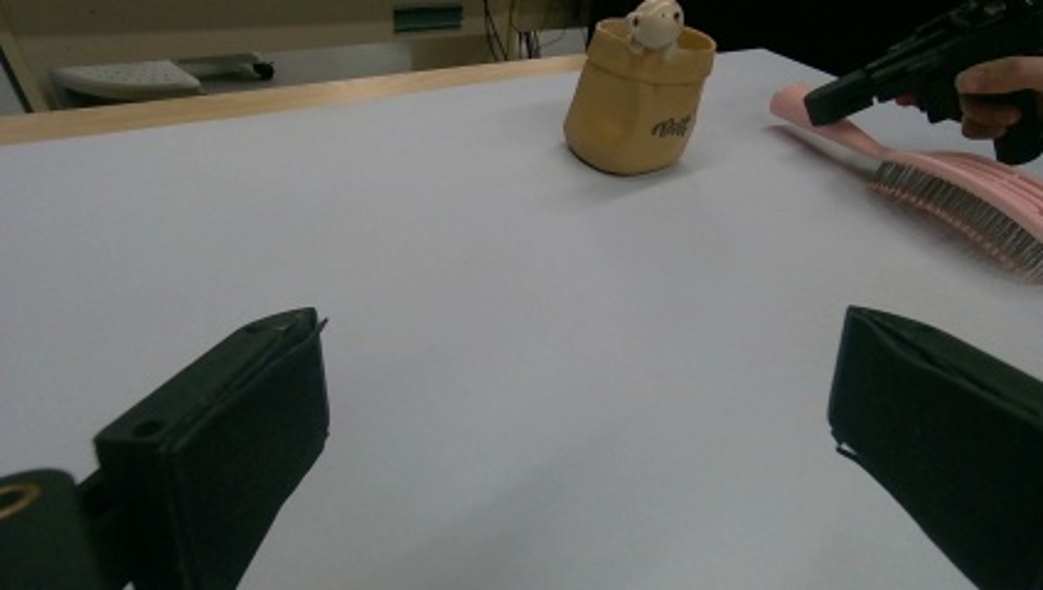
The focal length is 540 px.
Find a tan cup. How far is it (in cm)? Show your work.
Location: (638, 92)
Endpoints: (614, 174), (652, 52)
Apparent size = sqrt((652 - 614)^2 + (174 - 52)^2) = 128 px
Physical size ≈ 7.2 cm
Distance from the camera = focal length * physical size / apparent size = 540 * 7.2 / 128 = 30.4 cm
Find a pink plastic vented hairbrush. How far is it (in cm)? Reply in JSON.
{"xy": [965, 188], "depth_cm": 31.5}
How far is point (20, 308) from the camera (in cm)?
19.9
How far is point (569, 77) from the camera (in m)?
0.484
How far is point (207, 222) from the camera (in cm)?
25.4
